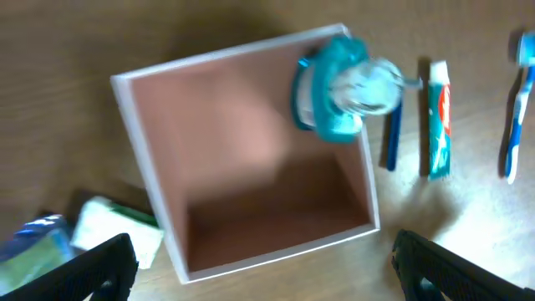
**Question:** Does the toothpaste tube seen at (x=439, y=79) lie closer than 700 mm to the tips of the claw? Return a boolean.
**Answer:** true

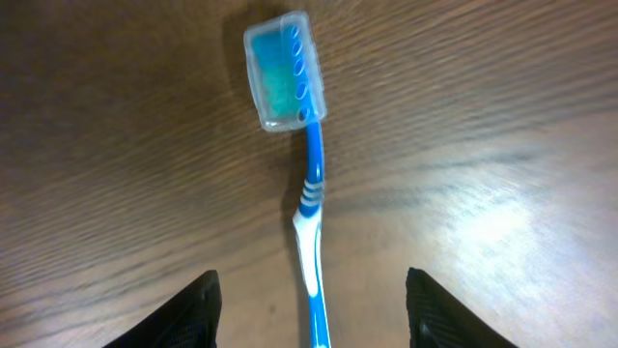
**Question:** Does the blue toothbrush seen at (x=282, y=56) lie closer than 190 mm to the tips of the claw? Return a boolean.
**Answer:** true

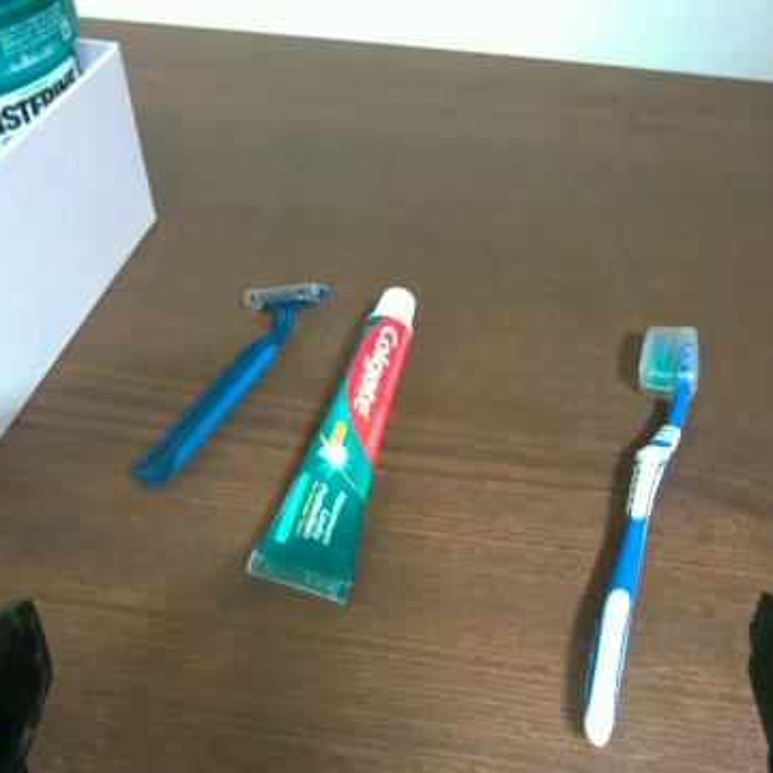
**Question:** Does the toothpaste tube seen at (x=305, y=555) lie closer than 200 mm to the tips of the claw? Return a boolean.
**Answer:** true

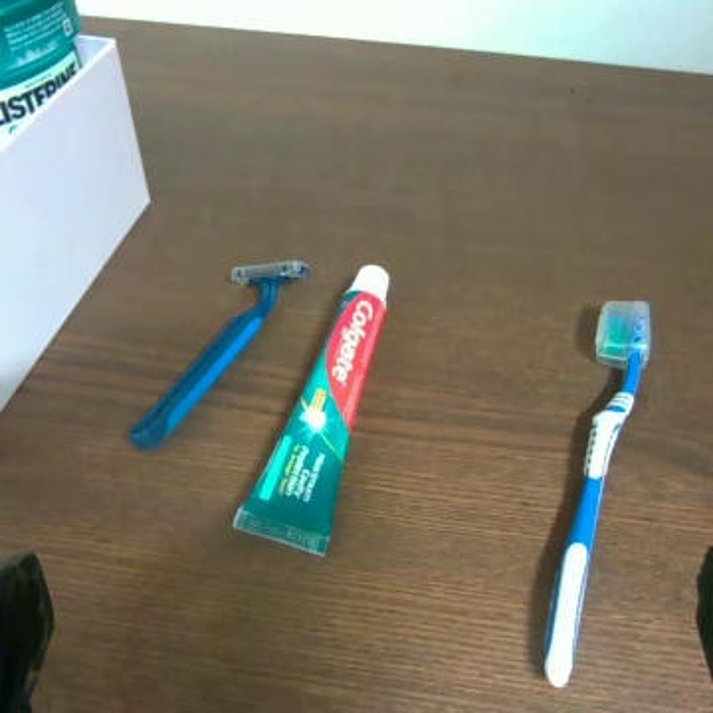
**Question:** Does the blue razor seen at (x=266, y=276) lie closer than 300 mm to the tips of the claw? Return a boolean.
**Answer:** true

